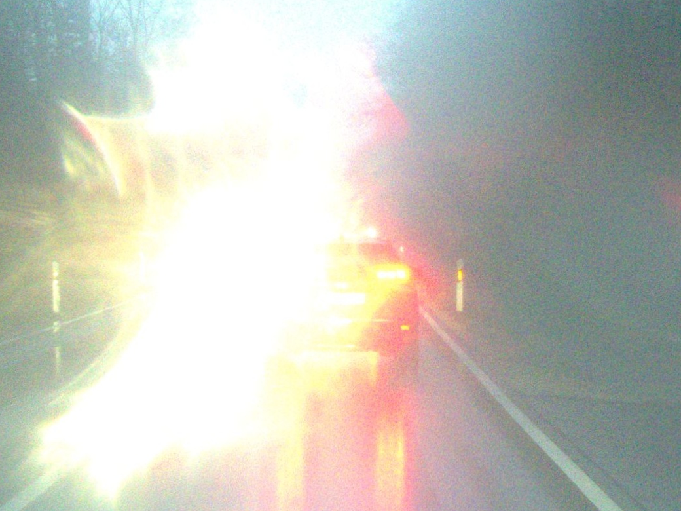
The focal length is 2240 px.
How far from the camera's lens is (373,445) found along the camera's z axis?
78.7ft

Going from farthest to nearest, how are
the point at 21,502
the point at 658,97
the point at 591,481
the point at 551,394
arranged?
the point at 658,97
the point at 551,394
the point at 591,481
the point at 21,502

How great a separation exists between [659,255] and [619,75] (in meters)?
5.06

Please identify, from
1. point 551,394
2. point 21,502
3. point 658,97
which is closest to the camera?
point 21,502

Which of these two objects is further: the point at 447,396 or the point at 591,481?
the point at 447,396

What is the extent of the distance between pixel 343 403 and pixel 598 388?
2757mm

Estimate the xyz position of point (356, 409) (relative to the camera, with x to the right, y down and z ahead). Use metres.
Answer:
(0.17, 1.65, 24.09)

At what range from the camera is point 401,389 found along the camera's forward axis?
2401cm

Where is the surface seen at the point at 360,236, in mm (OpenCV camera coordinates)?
(214, -209, 24043)

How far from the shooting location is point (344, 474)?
943 inches

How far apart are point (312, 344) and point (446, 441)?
1769 mm

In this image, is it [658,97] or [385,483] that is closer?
[385,483]

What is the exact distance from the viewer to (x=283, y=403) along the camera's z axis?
2389 centimetres

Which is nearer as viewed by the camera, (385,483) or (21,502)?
(21,502)

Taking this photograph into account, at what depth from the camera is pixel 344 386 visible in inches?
945

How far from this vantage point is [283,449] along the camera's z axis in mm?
23870

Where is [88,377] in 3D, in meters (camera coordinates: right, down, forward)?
(-5.12, 2.45, 45.54)

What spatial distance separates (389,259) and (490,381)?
170cm

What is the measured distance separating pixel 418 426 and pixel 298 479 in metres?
1.41

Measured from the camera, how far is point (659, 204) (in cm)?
6234

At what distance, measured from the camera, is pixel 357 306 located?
24.0m

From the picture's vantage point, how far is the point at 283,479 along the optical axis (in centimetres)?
2387

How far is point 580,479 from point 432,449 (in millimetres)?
9411
